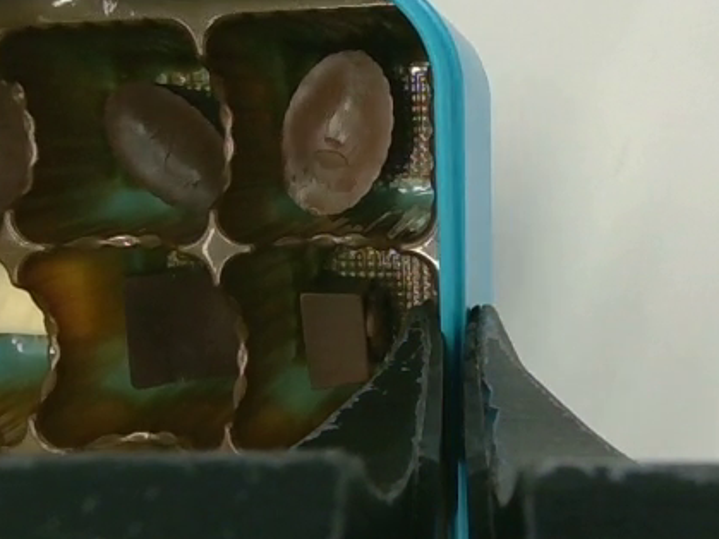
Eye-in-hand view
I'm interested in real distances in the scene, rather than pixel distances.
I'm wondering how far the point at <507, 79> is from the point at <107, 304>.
around 20.6 centimeters
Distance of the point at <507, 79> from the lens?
around 32.9 centimeters
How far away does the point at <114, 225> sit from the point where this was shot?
around 19.7 centimeters
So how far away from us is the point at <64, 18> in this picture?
around 15.6 centimeters
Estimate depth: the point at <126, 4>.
around 14.8 centimeters
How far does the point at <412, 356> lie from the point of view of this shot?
around 11.3 centimeters
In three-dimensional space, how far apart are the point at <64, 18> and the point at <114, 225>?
around 5.7 centimeters
